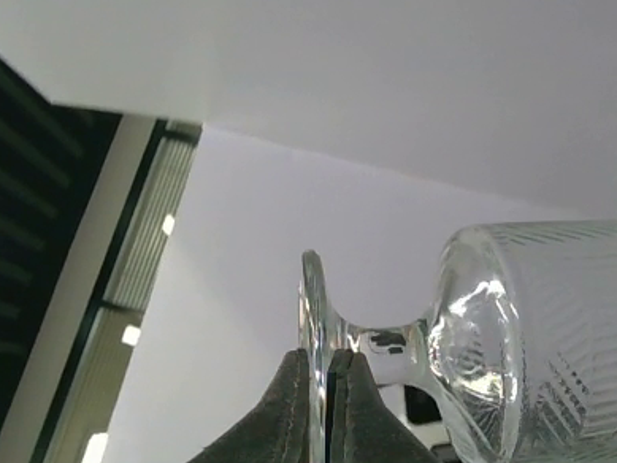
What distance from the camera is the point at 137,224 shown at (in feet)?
9.263

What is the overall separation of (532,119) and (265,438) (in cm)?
74.4

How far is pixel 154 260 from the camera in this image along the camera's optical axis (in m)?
2.776

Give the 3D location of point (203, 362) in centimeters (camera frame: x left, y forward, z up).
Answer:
(16.3, 97.6, -20.5)

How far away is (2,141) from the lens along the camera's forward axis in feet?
7.627

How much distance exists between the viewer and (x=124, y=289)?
2.751 m

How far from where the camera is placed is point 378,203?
1.016 meters

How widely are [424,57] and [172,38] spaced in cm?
32.5

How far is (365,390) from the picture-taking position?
0.352 ft

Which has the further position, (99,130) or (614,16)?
(99,130)

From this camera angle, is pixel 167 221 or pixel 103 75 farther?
pixel 167 221

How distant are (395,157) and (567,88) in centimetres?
34.0

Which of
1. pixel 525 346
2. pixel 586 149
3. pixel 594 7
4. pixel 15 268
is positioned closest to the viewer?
pixel 525 346

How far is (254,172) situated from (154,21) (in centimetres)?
31.4

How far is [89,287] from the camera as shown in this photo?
2.731 metres

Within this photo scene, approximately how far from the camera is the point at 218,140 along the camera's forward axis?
106.2cm

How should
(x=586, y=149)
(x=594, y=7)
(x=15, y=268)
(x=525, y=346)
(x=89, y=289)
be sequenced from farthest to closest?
(x=89, y=289) → (x=15, y=268) → (x=586, y=149) → (x=594, y=7) → (x=525, y=346)

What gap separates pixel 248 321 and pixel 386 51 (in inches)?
18.71

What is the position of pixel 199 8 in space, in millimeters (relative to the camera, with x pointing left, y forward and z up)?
(123, 734, 251)

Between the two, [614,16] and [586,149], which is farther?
[586,149]

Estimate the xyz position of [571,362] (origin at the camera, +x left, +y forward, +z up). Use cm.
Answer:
(-6.1, 13.7, -3.0)

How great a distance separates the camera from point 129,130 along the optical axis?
2.922 m

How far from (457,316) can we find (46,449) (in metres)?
2.805
